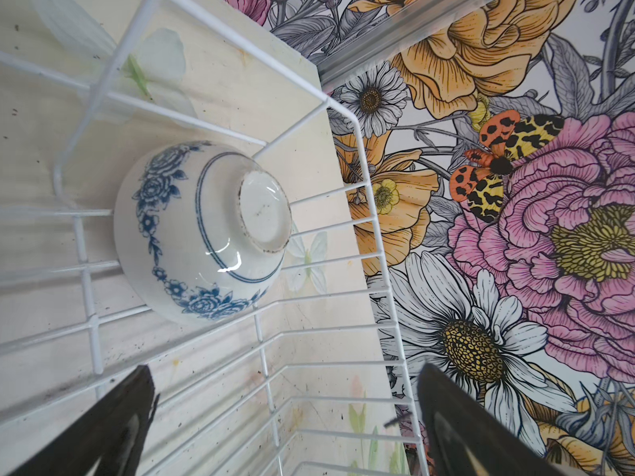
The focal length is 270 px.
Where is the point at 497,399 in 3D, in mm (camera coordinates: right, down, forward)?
(296, 252, 499)

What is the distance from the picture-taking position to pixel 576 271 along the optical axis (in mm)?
423

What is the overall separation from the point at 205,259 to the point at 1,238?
0.097 meters

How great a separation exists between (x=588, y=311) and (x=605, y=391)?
0.107 metres

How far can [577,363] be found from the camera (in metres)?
0.442

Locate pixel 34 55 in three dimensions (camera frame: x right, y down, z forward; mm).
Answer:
(-158, -95, 130)

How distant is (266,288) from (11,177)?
0.139m

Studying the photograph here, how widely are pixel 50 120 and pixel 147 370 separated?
14.6cm

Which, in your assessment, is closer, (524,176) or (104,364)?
(104,364)

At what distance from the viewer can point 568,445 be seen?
18.34 inches

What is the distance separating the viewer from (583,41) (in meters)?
0.377

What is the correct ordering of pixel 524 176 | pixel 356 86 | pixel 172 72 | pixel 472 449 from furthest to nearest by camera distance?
pixel 356 86 → pixel 524 176 → pixel 172 72 → pixel 472 449

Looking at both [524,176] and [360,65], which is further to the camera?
[360,65]

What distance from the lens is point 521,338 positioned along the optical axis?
467mm

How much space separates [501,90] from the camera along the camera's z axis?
42.1 cm

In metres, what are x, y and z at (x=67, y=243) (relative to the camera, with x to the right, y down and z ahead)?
(-0.136, 0.003, 0.132)

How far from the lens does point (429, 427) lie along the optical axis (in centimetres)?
9.8

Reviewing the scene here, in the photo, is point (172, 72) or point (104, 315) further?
point (172, 72)

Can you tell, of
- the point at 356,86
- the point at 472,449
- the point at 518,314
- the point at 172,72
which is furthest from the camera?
the point at 356,86

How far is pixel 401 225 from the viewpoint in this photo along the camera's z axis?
519mm

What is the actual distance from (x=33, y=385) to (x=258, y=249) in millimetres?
120

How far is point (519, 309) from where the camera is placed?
46.1 cm

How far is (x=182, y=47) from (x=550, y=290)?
21.85 inches
